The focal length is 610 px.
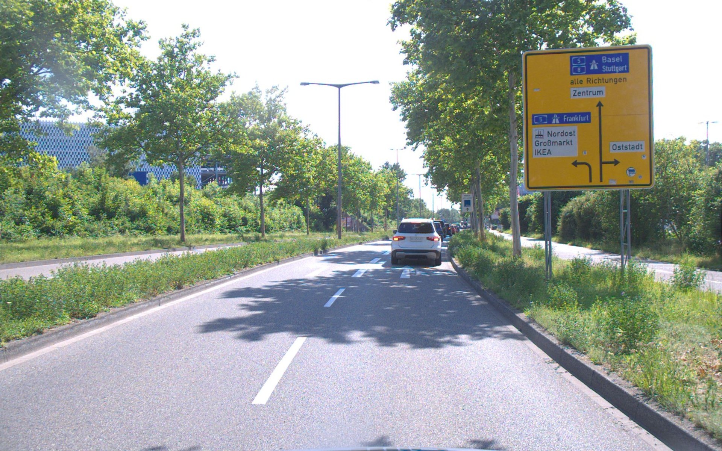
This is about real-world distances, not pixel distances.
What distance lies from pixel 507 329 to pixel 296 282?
7.71 metres

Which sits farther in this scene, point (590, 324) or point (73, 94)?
point (73, 94)

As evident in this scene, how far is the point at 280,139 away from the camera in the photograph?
164 feet

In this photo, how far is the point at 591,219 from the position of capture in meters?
38.9

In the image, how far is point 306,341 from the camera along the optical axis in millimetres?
7969

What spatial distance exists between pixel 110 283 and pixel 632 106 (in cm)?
1147

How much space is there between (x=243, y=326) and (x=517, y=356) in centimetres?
404

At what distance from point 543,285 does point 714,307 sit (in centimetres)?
334

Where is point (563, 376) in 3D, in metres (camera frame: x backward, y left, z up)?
(-6.25, -2.03, -1.52)

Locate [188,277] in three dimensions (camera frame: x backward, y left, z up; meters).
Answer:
(-12.47, 3.66, -1.08)

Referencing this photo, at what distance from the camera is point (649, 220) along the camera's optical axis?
30.1 meters

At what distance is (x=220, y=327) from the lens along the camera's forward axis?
8850mm

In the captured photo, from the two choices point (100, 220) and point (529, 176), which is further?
point (100, 220)

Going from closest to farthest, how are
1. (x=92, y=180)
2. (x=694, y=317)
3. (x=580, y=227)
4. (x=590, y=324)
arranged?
(x=590, y=324)
(x=694, y=317)
(x=580, y=227)
(x=92, y=180)

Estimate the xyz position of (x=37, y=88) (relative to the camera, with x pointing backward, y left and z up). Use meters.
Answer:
(-20.49, 11.11, 4.28)

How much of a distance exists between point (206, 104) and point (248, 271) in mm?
21825

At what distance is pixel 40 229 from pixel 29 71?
2302 centimetres

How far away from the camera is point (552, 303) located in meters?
9.85

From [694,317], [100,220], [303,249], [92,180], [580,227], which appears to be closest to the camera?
[694,317]

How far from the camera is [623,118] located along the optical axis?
45.3ft

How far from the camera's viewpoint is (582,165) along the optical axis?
550 inches

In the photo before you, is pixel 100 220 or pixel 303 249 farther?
pixel 100 220

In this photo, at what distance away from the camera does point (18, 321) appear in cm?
736
